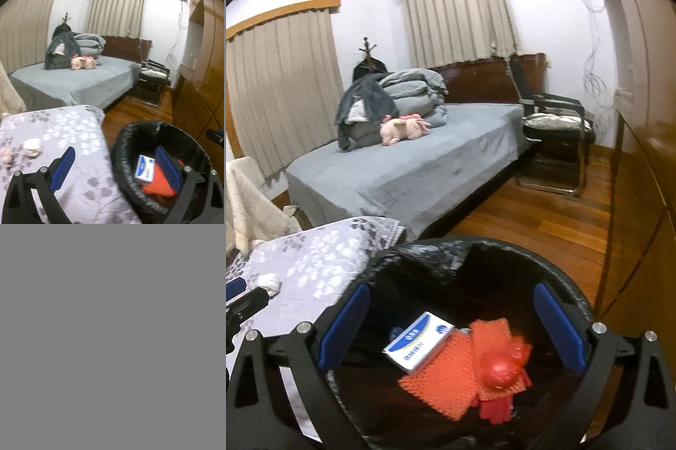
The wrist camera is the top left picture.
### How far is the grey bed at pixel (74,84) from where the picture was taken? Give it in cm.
Approximately 69.8 centimetres

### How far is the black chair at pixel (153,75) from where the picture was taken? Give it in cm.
Approximately 130.2 centimetres

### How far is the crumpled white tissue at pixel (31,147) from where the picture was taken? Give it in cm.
Approximately 19.9 centimetres

